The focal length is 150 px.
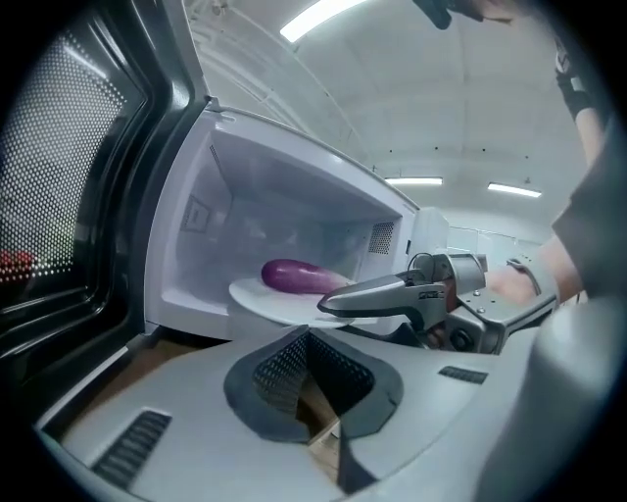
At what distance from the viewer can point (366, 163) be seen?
304.1cm

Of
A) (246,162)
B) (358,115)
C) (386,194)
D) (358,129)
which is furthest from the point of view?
(358,129)

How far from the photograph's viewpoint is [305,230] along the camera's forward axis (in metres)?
0.427

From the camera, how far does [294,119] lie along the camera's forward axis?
5.943 feet

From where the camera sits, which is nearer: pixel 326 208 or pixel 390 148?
pixel 326 208

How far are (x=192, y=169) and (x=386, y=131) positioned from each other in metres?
3.664

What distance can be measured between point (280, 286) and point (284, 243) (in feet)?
0.815

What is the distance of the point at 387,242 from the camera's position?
23.1 centimetres

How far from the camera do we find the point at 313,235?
43.8 cm

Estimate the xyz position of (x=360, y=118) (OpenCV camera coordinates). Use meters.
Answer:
(0.907, -2.588, 2.286)

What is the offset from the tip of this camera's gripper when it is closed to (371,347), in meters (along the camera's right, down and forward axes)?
(0.022, -0.001, -0.043)

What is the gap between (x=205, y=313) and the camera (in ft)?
0.380

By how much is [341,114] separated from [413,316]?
3.271 meters

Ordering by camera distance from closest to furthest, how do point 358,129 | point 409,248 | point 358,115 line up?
point 409,248 < point 358,115 < point 358,129

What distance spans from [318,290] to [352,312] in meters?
0.076

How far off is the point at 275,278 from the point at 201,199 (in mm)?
184

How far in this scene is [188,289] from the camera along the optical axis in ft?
0.452

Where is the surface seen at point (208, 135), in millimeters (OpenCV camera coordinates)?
(-104, -112, 106)

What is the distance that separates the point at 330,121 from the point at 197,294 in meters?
3.179

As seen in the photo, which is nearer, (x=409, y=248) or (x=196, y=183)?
(x=196, y=183)

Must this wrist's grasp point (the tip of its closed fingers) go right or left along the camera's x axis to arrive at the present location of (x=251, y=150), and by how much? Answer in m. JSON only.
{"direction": "left", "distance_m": 0.077}

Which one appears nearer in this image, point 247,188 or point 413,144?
point 247,188

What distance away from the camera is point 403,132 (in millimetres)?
2273

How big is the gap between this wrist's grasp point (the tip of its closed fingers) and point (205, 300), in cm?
12.8

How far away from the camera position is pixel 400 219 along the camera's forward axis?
0.710ft

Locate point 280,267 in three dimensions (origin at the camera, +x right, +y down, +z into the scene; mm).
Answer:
(-42, 23, 182)

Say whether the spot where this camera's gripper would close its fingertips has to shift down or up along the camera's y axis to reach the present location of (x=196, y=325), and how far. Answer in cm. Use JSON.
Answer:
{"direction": "down", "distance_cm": 2.1}
